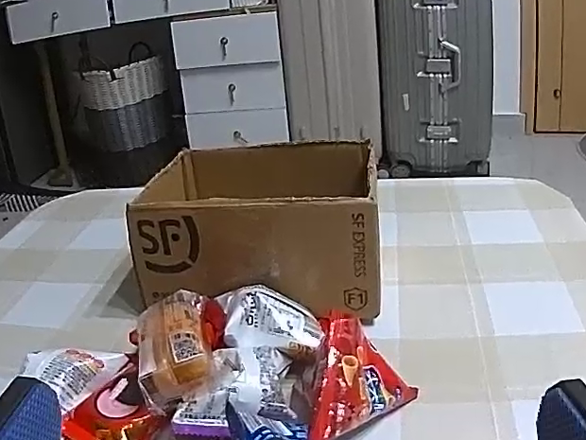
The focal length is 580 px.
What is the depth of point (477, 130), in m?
2.063
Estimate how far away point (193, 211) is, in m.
0.477
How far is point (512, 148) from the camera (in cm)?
251.6
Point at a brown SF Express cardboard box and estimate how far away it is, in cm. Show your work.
Location: (284, 219)
Edges: (128, 239), (377, 229)
Span in the image = √((377 - 128)² + (239 - 229)²) = 249 px
True span ≈ 21.5 cm
Distance = focal length · true span / span in the image = 580 · 21.5 / 249 = 50.1 cm
